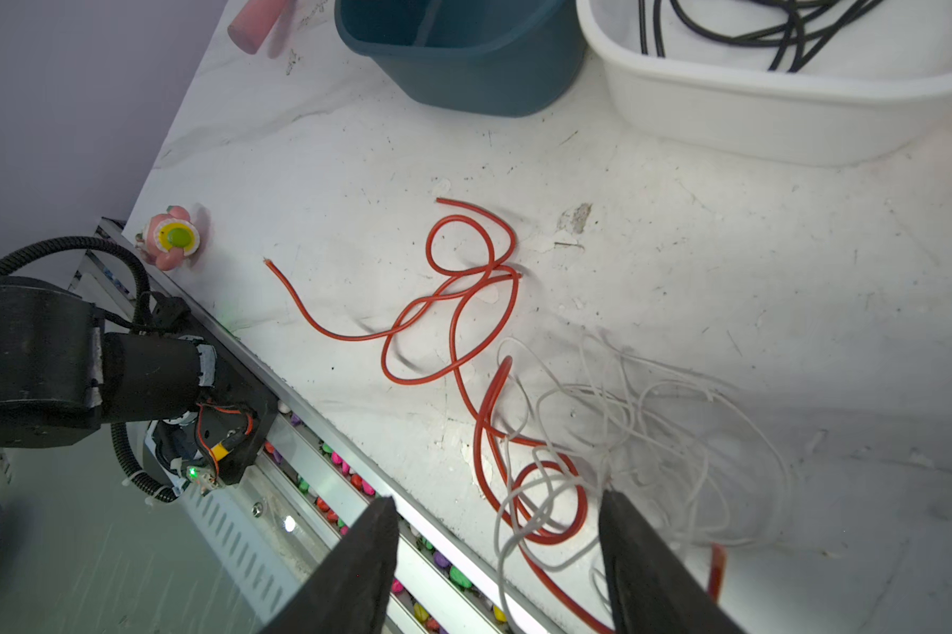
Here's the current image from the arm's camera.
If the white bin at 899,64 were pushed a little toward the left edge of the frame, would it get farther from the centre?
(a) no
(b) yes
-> a
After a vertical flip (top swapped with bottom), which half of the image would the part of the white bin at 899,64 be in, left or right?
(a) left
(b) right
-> b
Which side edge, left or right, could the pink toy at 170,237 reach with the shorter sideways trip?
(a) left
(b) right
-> a
